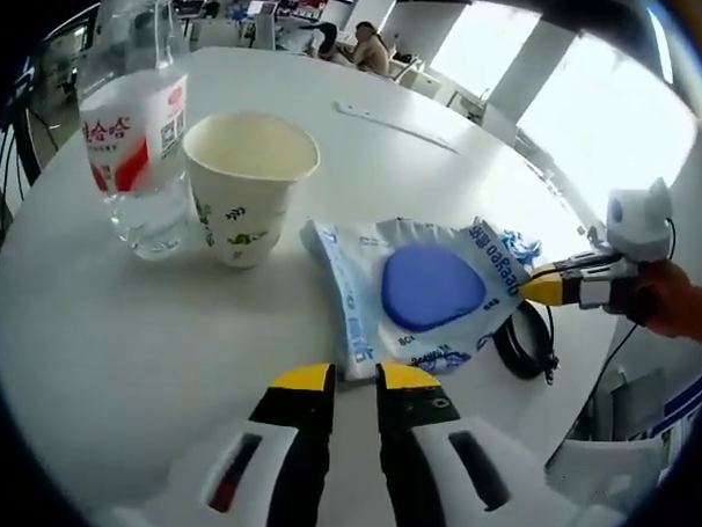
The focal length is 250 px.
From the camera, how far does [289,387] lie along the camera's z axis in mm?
85

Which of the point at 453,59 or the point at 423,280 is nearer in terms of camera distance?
the point at 423,280

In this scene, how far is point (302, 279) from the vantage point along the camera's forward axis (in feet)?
0.53

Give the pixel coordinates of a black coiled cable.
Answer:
(520,343)

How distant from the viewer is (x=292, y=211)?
7.60 inches

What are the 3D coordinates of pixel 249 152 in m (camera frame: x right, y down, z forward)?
(-0.058, -0.063, 0.120)

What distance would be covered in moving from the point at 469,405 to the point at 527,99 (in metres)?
3.18

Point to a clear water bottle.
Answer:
(133,144)

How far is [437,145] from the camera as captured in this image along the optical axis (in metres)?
0.45

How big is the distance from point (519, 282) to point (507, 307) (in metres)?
0.03

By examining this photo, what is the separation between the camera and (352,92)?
1.569ft

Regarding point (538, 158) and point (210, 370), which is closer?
point (210, 370)

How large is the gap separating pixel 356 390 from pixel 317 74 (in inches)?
27.52

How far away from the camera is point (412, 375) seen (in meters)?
0.10

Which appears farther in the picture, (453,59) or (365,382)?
(453,59)

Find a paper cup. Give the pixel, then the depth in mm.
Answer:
[247,196], 96 mm

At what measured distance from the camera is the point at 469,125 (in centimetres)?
86.1

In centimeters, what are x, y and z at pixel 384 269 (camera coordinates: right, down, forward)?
(2.4, 0.4, 18.1)

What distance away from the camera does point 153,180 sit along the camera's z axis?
82mm

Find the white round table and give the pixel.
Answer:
[95, 329]

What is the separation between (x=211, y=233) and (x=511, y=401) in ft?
0.87
